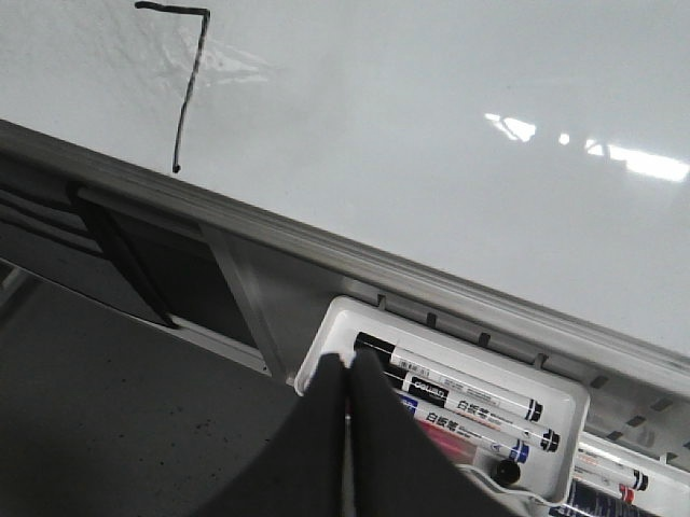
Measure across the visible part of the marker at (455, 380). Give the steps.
Physical size: about 14.2 cm
Endpoints: (356, 341), (540, 414)
Size in pixels = sqrt((540 - 356)^2 + (414 - 341)^2) = 198 px
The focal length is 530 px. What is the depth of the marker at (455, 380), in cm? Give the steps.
Distance from the camera = focal length * physical size / size in pixels = 530 * 14.2 / 198 = 38.0 cm
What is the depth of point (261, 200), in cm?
29.1
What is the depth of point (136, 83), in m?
0.30
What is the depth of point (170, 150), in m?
0.30
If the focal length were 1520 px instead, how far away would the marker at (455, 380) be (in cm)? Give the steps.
Distance from the camera = focal length * physical size / size in pixels = 1520 * 14.2 / 198 = 109.0 cm
